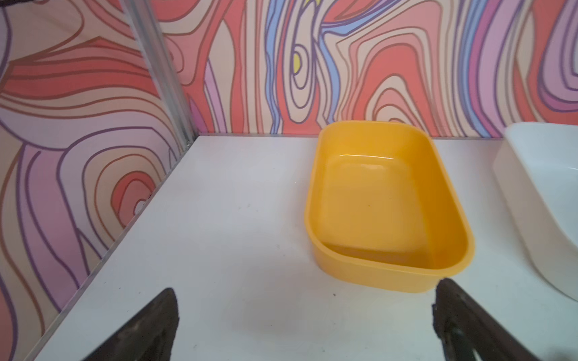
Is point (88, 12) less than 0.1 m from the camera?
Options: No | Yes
No

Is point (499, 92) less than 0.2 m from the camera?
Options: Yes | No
No

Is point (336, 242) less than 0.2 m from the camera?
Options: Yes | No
No

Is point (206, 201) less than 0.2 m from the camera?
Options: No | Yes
No

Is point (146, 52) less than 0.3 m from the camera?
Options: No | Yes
No

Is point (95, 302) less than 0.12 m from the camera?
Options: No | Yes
No

